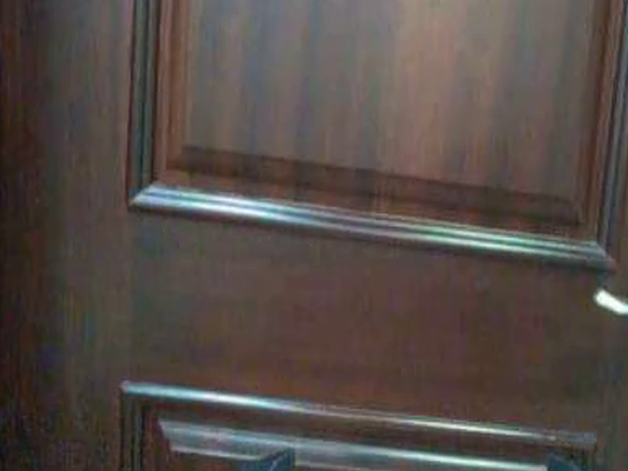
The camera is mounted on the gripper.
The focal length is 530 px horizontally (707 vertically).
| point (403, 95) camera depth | 46 centimetres |
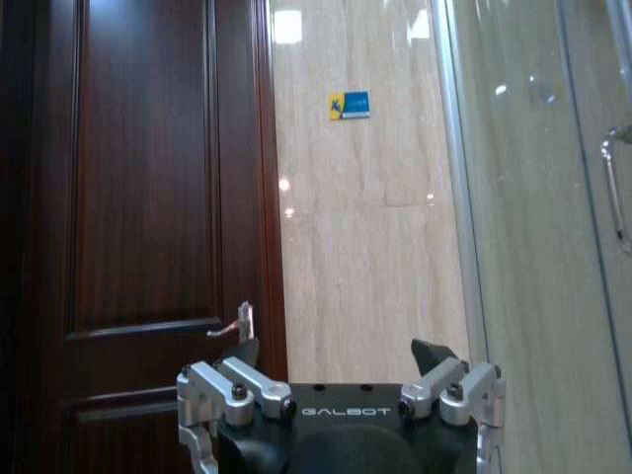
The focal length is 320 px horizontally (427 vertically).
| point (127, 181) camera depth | 95 centimetres |
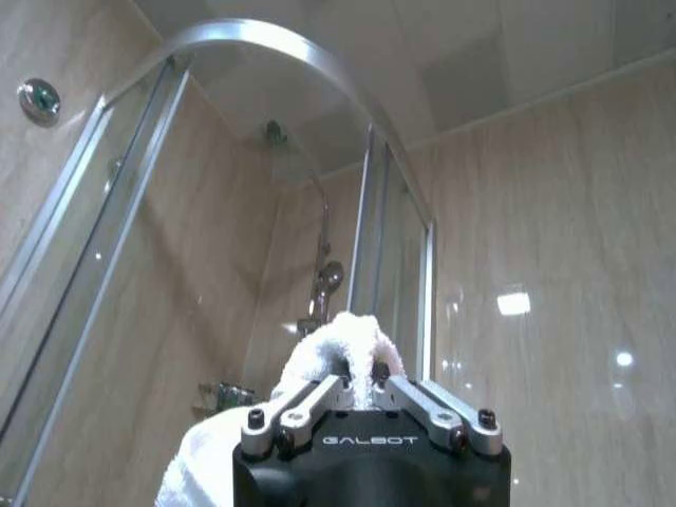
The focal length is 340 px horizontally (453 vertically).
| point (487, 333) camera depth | 98 centimetres |
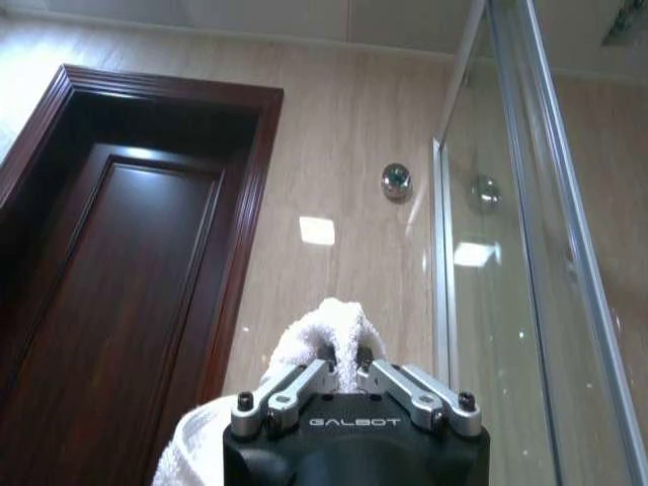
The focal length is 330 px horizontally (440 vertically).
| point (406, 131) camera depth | 110 centimetres |
